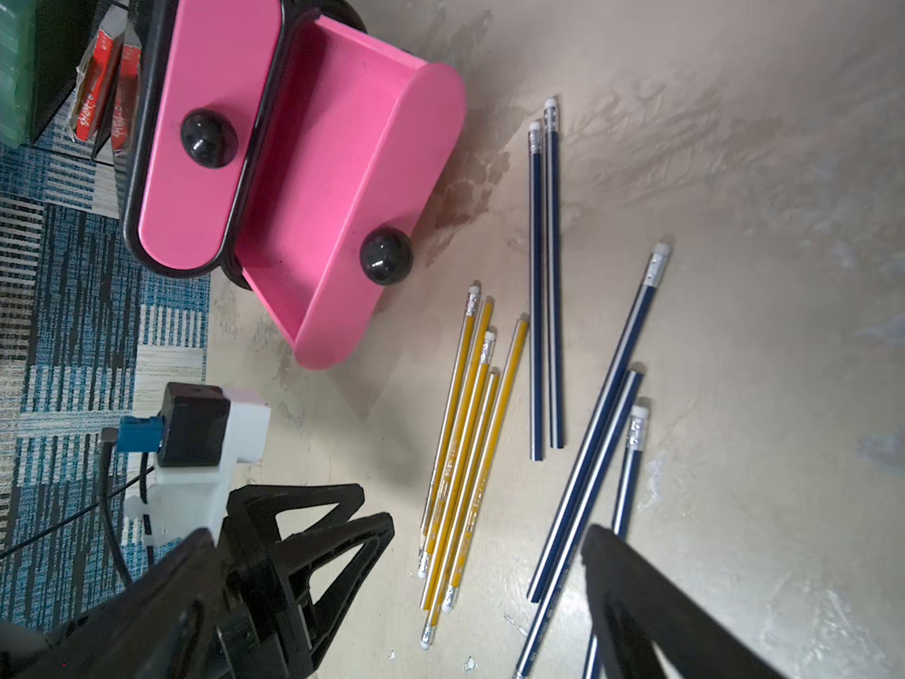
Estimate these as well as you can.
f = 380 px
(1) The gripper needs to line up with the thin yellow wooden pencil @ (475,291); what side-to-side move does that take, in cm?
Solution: right 5.0 centimetres
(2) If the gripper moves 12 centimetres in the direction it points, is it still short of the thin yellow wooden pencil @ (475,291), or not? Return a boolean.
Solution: true
